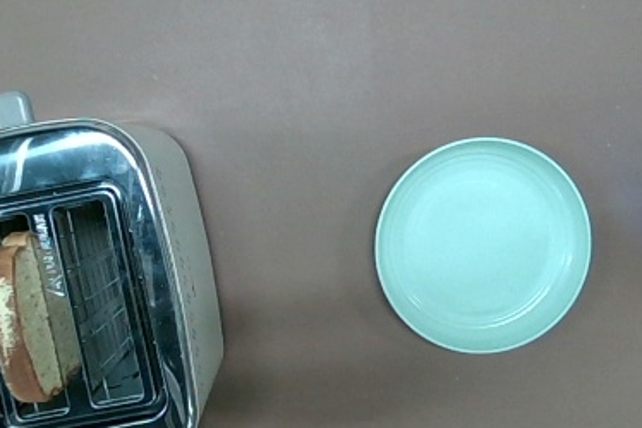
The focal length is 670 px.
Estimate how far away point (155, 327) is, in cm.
44.6
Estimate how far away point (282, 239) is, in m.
0.62
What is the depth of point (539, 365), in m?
0.64
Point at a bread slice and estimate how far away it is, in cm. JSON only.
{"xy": [31, 324], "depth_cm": 40.7}
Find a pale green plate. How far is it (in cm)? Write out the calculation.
Location: (484, 222)
Edge pixels: (376, 244), (591, 244)
Size in the image = 591 - 376 = 215 px
Real size ≈ 19.7 cm
Distance = focal length × real size / size in the image = 670 × 19.7 / 215 = 61.4 cm
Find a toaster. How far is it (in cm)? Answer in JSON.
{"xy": [103, 191], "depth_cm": 43.7}
